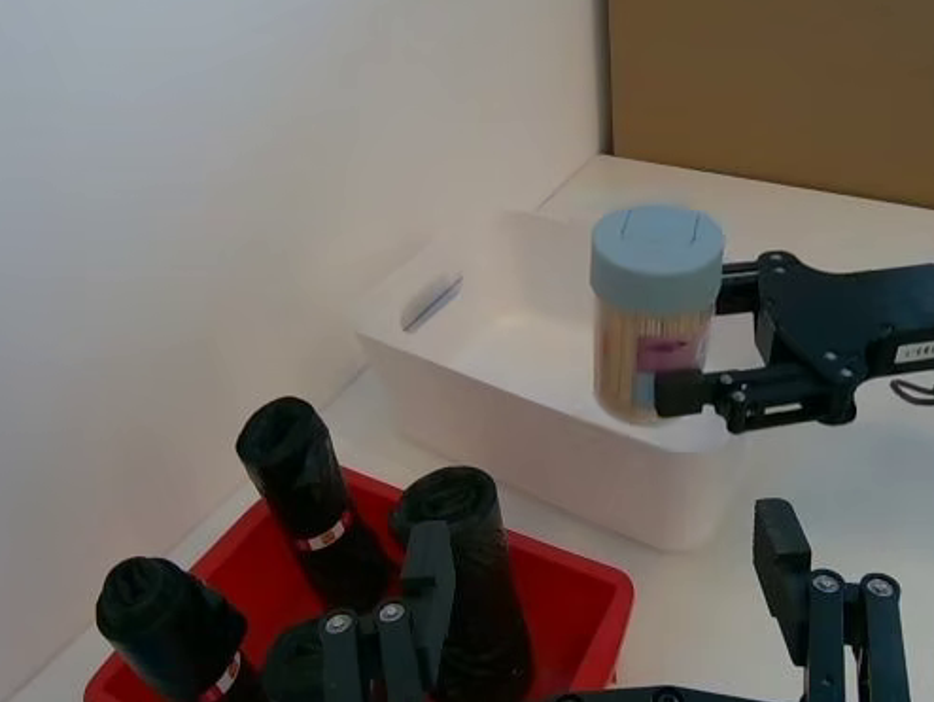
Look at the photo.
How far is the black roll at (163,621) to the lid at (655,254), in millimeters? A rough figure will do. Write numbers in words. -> two hundred sixty millimetres
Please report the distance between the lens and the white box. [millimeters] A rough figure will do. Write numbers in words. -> four hundred seventy-three millimetres
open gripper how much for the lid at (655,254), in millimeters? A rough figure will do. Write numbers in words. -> forty-seven millimetres
